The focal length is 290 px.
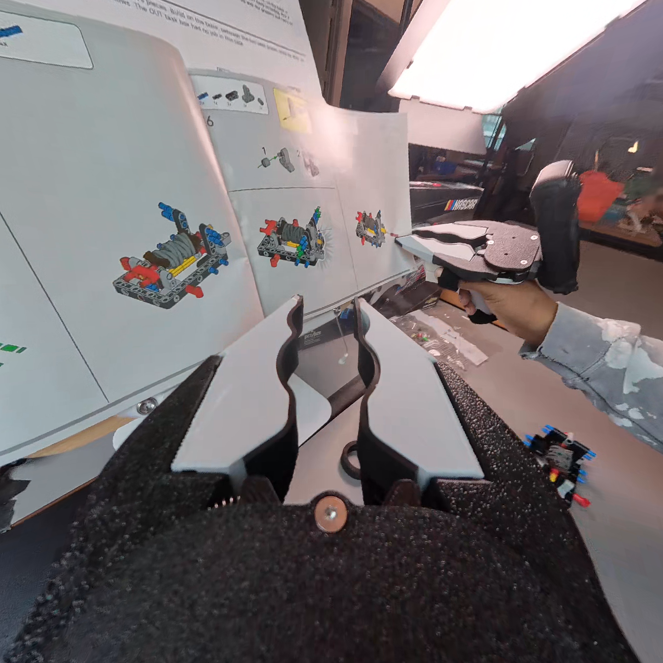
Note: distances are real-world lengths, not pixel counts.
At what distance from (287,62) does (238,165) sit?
0.132m

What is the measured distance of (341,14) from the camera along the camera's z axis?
141.60 inches

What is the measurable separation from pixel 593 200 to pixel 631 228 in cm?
43.8

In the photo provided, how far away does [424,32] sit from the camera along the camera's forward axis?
341mm

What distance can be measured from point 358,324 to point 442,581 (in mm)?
92

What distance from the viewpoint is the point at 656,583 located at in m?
0.287

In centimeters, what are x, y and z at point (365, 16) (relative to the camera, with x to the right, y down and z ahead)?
(46.3, -430.0, 387.3)

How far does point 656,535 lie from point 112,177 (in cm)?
60.4

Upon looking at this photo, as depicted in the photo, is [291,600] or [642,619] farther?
[642,619]

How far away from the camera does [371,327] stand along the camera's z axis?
0.111 metres

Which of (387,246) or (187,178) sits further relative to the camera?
(387,246)

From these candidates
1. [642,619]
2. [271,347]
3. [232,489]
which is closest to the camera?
[232,489]

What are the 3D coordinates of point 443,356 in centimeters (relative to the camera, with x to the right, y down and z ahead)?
(20.3, 4.6, 52.0)

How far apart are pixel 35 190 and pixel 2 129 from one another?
25 mm

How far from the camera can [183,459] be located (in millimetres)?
64

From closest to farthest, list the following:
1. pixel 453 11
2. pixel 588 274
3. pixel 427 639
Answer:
pixel 427 639 < pixel 453 11 < pixel 588 274

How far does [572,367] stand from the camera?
30.9 cm

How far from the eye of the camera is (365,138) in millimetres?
334

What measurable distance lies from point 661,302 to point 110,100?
128.9cm

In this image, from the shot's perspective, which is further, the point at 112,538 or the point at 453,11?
the point at 453,11

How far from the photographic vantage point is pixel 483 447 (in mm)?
68

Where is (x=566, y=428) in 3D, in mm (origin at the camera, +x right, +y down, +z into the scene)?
(356, 147, 437)

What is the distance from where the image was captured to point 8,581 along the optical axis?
224 millimetres
